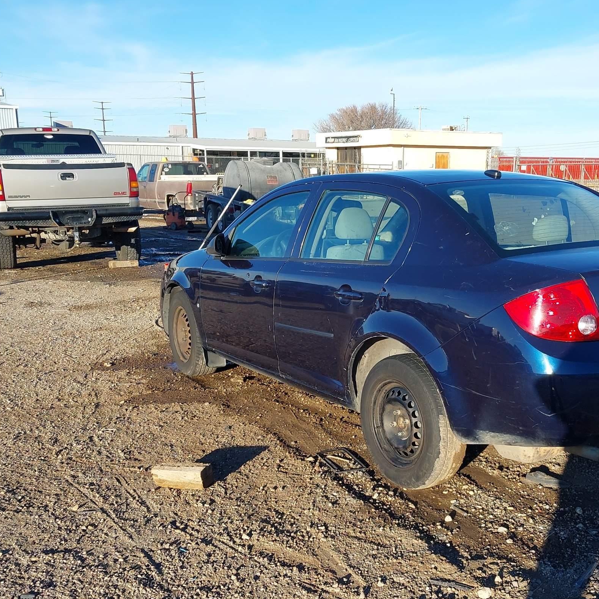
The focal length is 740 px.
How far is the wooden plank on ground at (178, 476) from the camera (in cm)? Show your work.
Opposite edges: (151, 476), (212, 476)
Actual size ~ 33.9 cm
Size in the image = 212 - 151 = 61 px
Distance = focal length * actual size / size in the image = 740 * 33.9 / 61 = 411.2 cm
